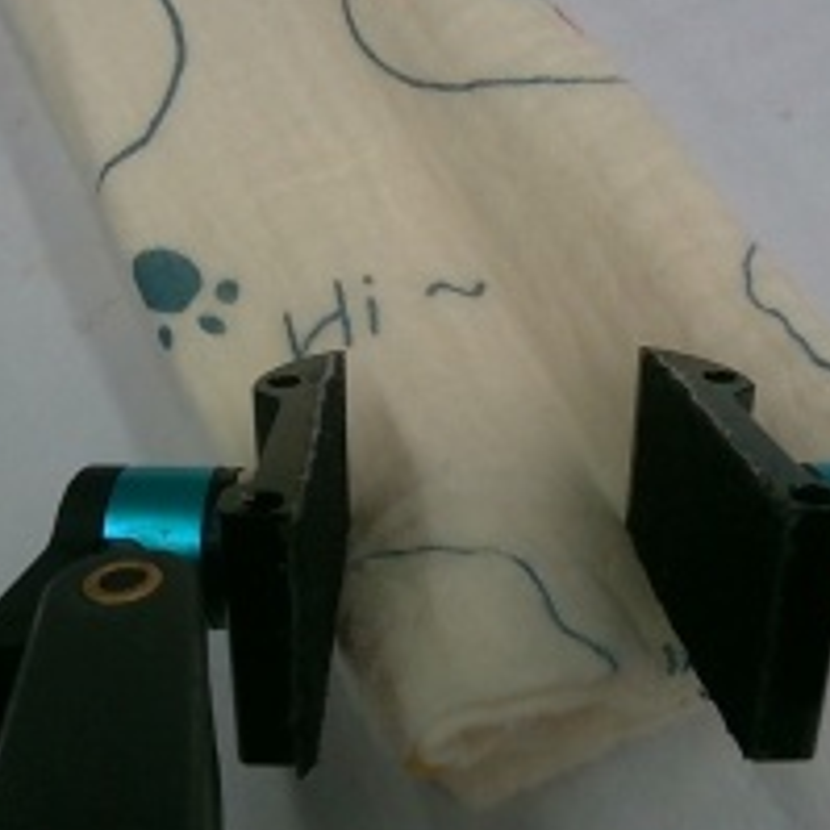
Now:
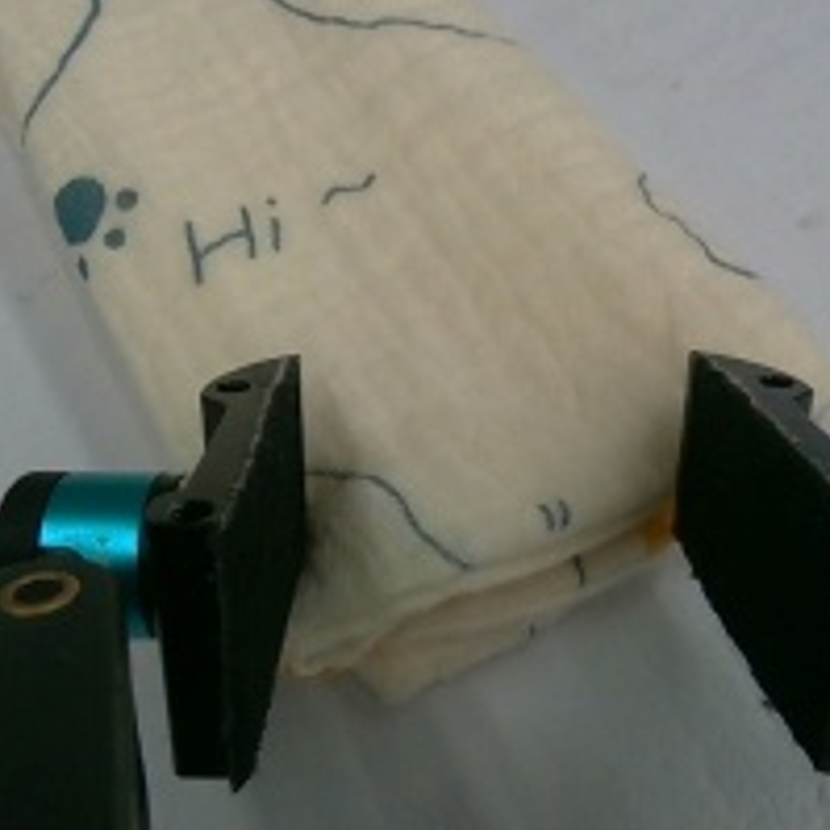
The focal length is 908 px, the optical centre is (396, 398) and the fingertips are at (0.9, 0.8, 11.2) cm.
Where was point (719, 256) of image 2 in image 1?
[828, 321]
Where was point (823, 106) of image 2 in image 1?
out of view
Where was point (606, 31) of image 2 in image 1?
[709, 49]
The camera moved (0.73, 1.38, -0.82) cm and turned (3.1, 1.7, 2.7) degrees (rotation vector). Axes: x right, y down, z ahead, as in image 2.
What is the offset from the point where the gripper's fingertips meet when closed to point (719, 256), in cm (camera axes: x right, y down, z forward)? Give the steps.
Same point in image 1: (828, 321)
Lens distortion: small
Without the rotation = (828, 321) rotated by (-3.1, -1.7, -2.7) degrees = (791, 352)
Shift in y = 352 - 256 = 96 px
Pixels from centre = 352 - 398 = -46 px
Depth = (focal length · move down - pixels from centre · move ahead) / shift = (908 · 1.38 - (-46) · (-0.82)) / 96 = (1253.04 - 37.72) / 96 = 1215.32 / 96 = 12.7 cm
Right of the camera = (x - centre x) · depth / focal length = (719 - 396) · 12.7 / 908 = 4.5 cm
Down from the camera = (y - centre y) · depth / focal length = (256 - 398) · 12.7 / 908 = -2.0 cm
From the fingertips = (right, down, depth) - fingertips = (4.5, -2.0, 12.7) - (0.9, 0.8, 11.2) = (3.6, -2.8, 1.5) cm
Between the fingers? no
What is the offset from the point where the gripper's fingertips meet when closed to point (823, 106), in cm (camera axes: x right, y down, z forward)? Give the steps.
Same point in image 1: out of view, so can't triangulate
Estimated depth ≈ 14.9 cm
Right of the camera = (x - centre x) · depth / focal length = (823 - 396) · 14.9 / 908 = 7.0 cm
Down from the camera = (y - centre y) · depth / focal length = (106 - 398) · 14.9 / 908 = -4.8 cm
From the fingertips = (right, down, depth) - fingertips = (7.0, -4.8, 14.9) - (0.9, 0.8, 11.2) = (6.1, -5.6, 3.7) cm
Between the fingers? no
